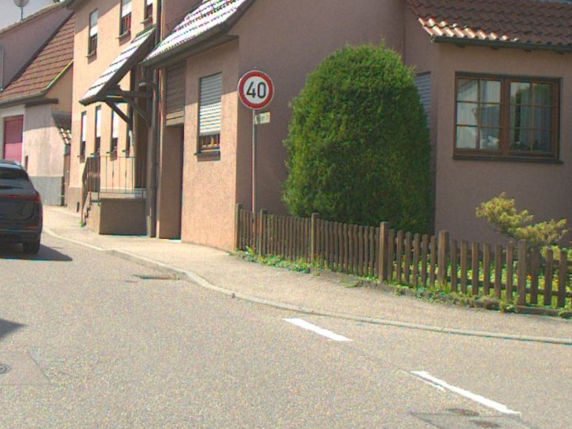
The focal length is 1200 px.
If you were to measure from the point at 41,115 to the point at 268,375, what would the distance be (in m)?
32.8

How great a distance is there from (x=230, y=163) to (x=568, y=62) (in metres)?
5.80

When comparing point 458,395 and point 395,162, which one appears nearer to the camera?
point 458,395

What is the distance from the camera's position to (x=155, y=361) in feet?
30.5

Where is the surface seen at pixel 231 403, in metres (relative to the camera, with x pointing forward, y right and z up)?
(7.83, -0.36, -1.17)

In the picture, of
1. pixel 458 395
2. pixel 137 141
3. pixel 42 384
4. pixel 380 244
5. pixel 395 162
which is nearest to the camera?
pixel 42 384

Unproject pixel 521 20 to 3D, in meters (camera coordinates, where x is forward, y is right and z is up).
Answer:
(20.18, 3.89, 3.07)

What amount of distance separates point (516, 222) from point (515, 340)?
4.18 meters

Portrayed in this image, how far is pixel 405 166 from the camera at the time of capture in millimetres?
17772

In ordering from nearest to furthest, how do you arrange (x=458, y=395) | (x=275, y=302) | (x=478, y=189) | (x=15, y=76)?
(x=458, y=395) < (x=275, y=302) < (x=478, y=189) < (x=15, y=76)

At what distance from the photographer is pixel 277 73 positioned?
1970cm

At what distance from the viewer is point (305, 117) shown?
59.4 feet

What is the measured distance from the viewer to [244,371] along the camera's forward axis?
907cm

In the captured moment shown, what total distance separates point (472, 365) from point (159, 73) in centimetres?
1528

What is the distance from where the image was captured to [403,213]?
17779mm

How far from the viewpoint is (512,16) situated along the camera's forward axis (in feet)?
66.4

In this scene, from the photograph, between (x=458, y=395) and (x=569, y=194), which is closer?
(x=458, y=395)

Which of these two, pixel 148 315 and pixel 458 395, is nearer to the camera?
pixel 458 395

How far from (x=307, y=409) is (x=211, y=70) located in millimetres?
13843

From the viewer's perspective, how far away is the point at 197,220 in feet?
71.2

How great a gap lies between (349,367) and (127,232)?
1594 centimetres

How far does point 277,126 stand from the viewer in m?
19.6

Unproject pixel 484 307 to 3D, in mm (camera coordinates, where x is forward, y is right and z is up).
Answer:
(13937, 2237, -999)
